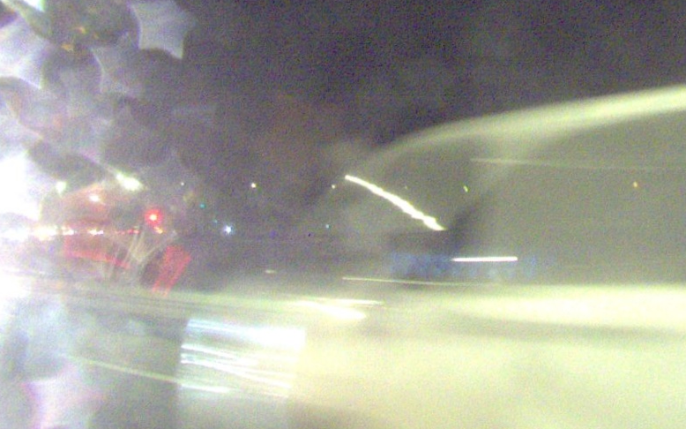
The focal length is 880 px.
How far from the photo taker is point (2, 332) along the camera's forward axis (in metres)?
10.8

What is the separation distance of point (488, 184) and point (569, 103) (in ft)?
1.32

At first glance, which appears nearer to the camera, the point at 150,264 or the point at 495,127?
the point at 495,127

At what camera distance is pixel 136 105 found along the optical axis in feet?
9.17

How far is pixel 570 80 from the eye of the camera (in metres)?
2.86

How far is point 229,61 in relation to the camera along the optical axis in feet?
8.47

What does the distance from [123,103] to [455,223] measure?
1.23 meters

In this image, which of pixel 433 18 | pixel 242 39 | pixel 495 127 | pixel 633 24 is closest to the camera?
pixel 433 18

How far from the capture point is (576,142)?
288 centimetres

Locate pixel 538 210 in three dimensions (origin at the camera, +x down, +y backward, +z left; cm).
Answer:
(-1, -301, -68)

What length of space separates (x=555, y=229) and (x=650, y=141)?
0.42 meters

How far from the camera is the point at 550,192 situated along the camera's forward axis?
9.74 ft

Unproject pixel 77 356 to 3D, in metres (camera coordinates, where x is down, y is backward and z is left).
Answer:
(1.60, -10.55, 3.05)

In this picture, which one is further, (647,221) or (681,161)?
(647,221)

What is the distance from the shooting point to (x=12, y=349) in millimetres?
10766

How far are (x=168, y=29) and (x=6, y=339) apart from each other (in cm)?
884

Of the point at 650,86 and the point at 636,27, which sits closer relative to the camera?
the point at 636,27

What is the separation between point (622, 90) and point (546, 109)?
356 millimetres

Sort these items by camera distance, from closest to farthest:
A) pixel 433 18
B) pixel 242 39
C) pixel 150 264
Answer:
pixel 433 18 < pixel 242 39 < pixel 150 264

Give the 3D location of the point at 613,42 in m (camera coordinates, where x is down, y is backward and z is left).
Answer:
(-0.45, -2.33, -0.74)

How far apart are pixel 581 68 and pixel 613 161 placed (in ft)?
1.15

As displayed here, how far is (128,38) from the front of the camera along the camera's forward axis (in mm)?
2711

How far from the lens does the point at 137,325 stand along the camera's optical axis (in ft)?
37.1
